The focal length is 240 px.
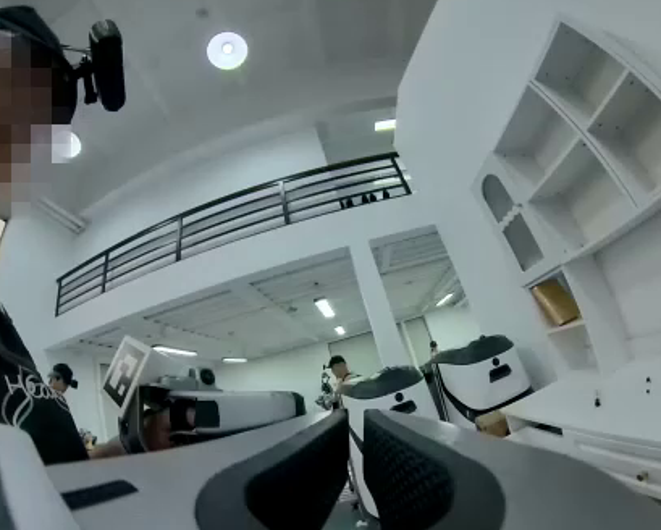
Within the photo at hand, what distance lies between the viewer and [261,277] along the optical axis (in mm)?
2820

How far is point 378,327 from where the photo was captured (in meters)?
2.224

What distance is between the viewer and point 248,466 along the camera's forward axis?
0.185 ft

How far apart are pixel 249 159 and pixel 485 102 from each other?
3484 mm

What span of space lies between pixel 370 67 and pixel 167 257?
4390 millimetres

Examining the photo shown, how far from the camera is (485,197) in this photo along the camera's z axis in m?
1.214

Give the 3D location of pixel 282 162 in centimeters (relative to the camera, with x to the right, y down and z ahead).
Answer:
(-75.9, -159.4, 365.3)

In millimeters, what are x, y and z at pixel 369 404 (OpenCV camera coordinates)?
(213, 793, 1227)

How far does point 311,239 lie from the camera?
8.868 ft

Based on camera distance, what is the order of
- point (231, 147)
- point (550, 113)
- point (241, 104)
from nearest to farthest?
point (550, 113), point (241, 104), point (231, 147)

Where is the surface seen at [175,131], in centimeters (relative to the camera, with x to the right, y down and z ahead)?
(-247.7, -215.8, 336.6)

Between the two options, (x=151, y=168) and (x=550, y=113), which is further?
(x=151, y=168)

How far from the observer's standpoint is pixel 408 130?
104.39 inches

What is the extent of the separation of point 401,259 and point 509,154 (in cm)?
271.9

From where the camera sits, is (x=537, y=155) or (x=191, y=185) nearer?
(x=537, y=155)

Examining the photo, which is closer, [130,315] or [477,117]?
[477,117]

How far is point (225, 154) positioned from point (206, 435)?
4671mm

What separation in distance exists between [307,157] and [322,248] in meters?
1.793

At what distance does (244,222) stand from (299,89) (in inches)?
88.64

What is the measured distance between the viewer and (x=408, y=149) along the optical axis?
2.811 m

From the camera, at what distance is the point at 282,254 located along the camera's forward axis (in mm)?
2688

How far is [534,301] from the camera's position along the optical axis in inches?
38.73

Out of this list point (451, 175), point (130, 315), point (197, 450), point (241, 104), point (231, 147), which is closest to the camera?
point (197, 450)
